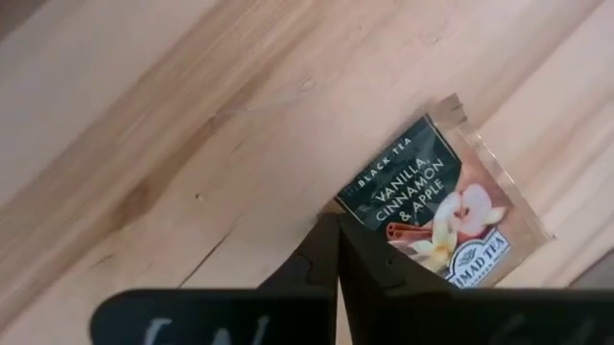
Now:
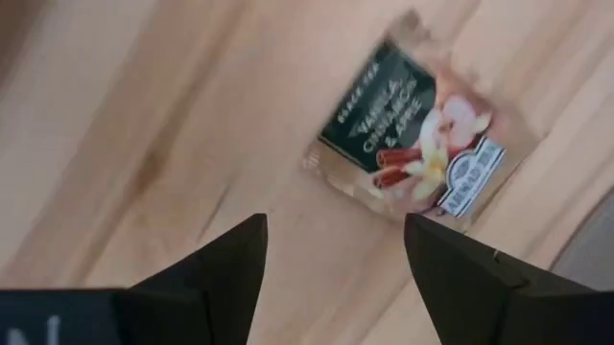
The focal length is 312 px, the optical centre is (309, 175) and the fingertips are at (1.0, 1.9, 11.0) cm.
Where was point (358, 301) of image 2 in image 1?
out of view
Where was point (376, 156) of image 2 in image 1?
[387, 227]
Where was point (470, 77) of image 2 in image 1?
[494, 169]
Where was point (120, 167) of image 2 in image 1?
[100, 193]
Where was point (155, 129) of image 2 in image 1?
[153, 162]
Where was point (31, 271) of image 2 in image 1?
out of view
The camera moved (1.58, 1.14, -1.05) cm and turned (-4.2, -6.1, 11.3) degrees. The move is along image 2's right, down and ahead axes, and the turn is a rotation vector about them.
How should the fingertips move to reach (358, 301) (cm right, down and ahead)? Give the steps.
In image 1: out of view, so can't triangulate
Depth ≈ 12.6 cm
Right of the camera = (x − centre x) × depth ÷ focal length = (358 − 309) × 12.6 ÷ 312 = 2.0 cm
Down from the camera = (y − centre y) × depth ÷ focal length = (301 − 175) × 12.6 ÷ 312 = 5.1 cm
Offset = (right, down, depth) − fingertips = (2.0, 5.1, 12.6) − (1.0, 1.9, 11.0) = (1.0, 3.2, 1.6) cm
Between the fingers? no
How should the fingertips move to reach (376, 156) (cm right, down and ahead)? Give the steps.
In image 1: (387, 227)
Lens distortion: small
Without the rotation = (387, 227) rotated by (4.2, 6.1, -11.3) degrees = (429, 185)
Parallax in x = 429 − 376 = 53 px
Pixels from centre = 429 − 309 = 120 px
Depth = (focal length × move right − pixels from centre × move ahead) ÷ parallax = (312 × 1.58 − 120 × (-1.05)) ÷ 53 = (492.96 − (-126)) ÷ 53 = 618.96 ÷ 53 = 11.7 cm
Right of the camera = (x − centre x) × depth ÷ focal length = (376 − 309) × 11.7 ÷ 312 = 2.5 cm
Down from the camera = (y − centre y) × depth ÷ focal length = (156 − 175) × 11.7 ÷ 312 = -0.7 cm
Offset = (right, down, depth) − fingertips = (2.5, -0.7, 11.7) − (1.0, 1.9, 11.0) = (1.5, -2.6, 0.7) cm
Between the fingers? no
